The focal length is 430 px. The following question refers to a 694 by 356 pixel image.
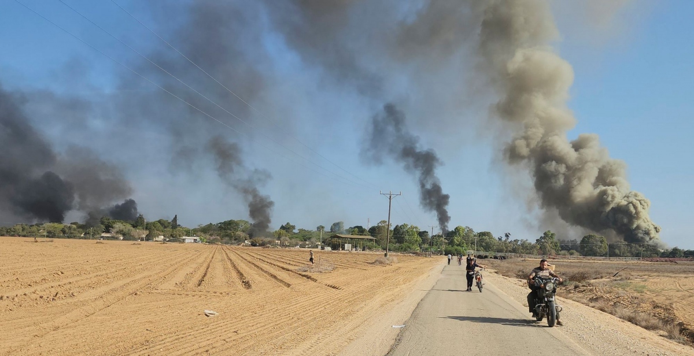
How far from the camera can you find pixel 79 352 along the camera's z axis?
271 inches

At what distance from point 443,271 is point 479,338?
96.0 feet

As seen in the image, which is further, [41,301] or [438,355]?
[41,301]

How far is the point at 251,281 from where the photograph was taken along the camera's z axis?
21141mm

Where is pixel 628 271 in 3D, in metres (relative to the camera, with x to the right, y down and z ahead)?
(27.04, 9.03, 41.69)

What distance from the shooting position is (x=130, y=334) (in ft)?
26.9

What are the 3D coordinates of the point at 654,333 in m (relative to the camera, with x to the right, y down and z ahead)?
(7.79, 3.95, 10.99)

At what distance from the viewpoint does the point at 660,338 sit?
33.4ft

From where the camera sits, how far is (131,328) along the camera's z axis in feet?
28.9

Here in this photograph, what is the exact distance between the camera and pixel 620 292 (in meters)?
21.6

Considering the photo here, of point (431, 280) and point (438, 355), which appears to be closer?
point (438, 355)

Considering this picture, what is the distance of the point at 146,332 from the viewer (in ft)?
27.8

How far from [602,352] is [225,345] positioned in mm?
6580

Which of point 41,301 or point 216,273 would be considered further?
point 216,273

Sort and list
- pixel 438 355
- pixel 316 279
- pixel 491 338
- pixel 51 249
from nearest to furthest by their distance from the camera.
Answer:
pixel 438 355, pixel 491 338, pixel 316 279, pixel 51 249

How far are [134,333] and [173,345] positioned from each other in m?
1.45

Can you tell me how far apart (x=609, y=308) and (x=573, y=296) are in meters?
5.58

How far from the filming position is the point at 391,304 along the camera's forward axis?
13.9 m

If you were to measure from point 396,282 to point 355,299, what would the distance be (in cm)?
853

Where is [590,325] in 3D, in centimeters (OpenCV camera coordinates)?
(610, 368, 1085)

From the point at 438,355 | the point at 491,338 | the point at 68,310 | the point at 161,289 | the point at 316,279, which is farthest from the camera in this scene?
the point at 316,279

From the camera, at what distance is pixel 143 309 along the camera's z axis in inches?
451

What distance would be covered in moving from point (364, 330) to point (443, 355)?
263 centimetres
